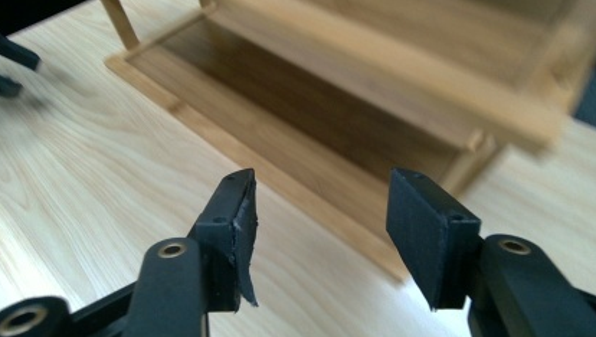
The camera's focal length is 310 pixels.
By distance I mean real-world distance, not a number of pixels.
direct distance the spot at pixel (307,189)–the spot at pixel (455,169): 0.16 metres
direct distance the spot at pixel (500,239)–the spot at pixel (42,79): 0.55 metres
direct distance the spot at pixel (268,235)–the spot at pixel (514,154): 0.28 metres
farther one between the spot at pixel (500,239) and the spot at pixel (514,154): The spot at pixel (514,154)
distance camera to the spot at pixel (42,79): 0.42 metres
